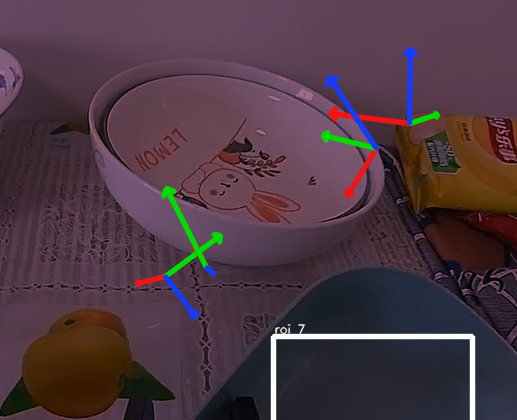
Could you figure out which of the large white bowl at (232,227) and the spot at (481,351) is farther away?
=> large white bowl at (232,227)
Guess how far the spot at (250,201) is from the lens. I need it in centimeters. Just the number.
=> 30.8
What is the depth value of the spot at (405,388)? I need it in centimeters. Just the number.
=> 14.6
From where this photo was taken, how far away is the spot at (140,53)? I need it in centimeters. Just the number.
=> 34.5
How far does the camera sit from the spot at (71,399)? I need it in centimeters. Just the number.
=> 18.1
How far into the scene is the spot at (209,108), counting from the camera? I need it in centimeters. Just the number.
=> 35.0
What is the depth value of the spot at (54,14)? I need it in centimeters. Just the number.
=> 29.9
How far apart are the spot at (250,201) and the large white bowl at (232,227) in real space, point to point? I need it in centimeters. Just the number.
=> 9.5
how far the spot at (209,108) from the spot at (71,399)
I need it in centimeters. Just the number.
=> 24.8
